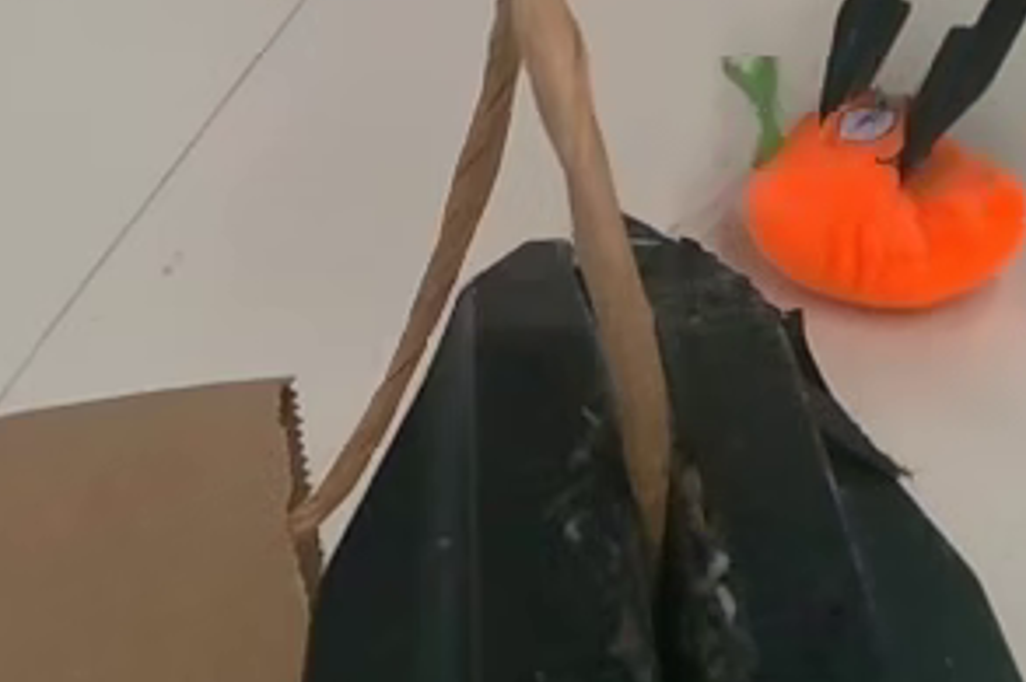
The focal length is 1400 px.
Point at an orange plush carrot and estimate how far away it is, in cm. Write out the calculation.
Position in the image: (870, 239)
Edge pixels: (771, 156), (993, 276)
Apparent span = sqrt((993 - 771)**2 + (276 - 156)**2) = 252 px
Actual span ~ 6.8 cm
Depth = focal length * actual span / apparent span = 1400 * 6.8 / 252 = 37.8 cm
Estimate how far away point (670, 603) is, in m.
0.06
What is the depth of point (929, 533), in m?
0.06
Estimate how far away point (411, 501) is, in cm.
6.5
